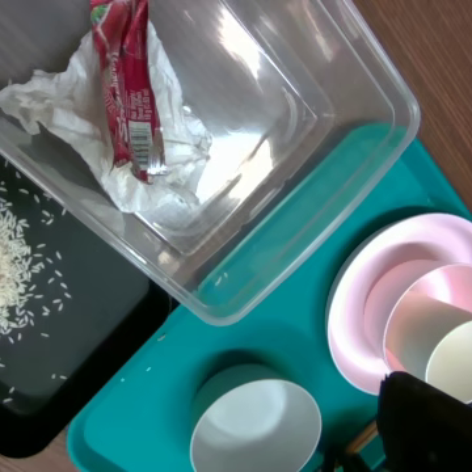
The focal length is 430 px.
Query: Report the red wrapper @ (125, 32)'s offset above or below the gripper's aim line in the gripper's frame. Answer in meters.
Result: up by 0.071
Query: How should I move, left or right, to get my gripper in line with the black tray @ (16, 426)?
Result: left
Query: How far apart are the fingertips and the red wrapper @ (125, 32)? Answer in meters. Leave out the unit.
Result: 0.239
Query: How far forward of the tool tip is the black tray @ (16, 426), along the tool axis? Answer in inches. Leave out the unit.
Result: 7.1
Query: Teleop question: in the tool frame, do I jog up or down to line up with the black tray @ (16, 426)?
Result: down
